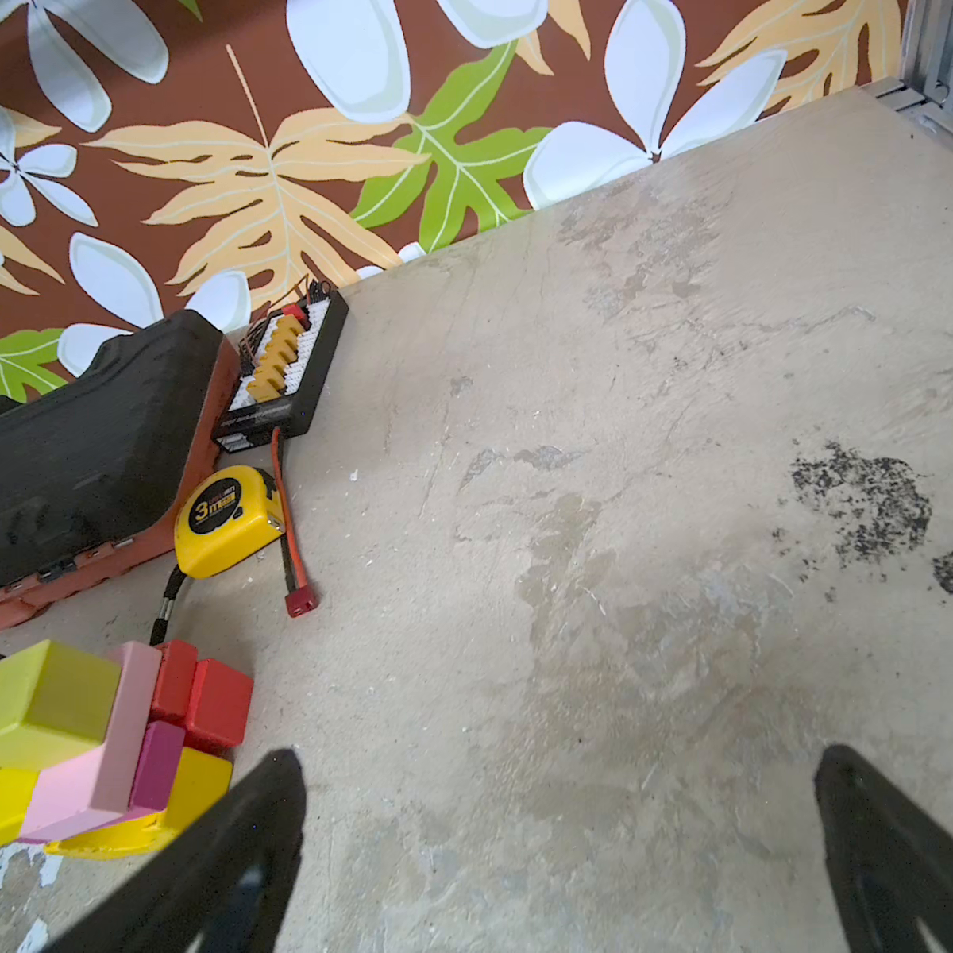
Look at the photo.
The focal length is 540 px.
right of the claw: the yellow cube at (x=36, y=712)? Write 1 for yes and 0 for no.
0
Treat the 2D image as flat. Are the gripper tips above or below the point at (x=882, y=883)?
Above.
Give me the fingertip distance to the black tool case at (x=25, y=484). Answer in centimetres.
40.1 cm.
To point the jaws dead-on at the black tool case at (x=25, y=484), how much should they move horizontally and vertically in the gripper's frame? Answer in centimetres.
32.1 cm to the left, 6.6 cm down.
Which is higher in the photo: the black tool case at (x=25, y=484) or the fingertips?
The black tool case at (x=25, y=484).
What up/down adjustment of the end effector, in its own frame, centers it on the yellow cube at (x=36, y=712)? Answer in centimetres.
6.0 cm down.
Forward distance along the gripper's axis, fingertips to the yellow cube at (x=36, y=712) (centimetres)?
6.6 cm.
